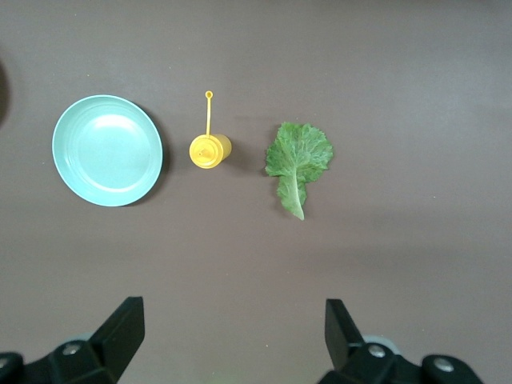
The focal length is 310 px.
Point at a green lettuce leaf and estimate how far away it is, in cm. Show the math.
Location: (299, 155)
Endpoints: (279, 197), (312, 126)
Span in pixels = √((312 − 279)² + (197 − 126)²) = 78 px
True span ≈ 14.0 cm
Distance = focal length × true span / span in pixels = 310 × 14.0 / 78 = 55.6 cm
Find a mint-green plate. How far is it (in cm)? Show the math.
Location: (107, 143)
Endpoints: (66, 110), (147, 190)
Span in pixels = √((147 − 66)² + (190 − 110)²) = 114 px
True span ≈ 19.7 cm
Distance = focal length × true span / span in pixels = 310 × 19.7 / 114 = 53.6 cm
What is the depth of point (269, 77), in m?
0.55
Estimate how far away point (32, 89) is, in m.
0.56
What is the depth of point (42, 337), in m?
0.65
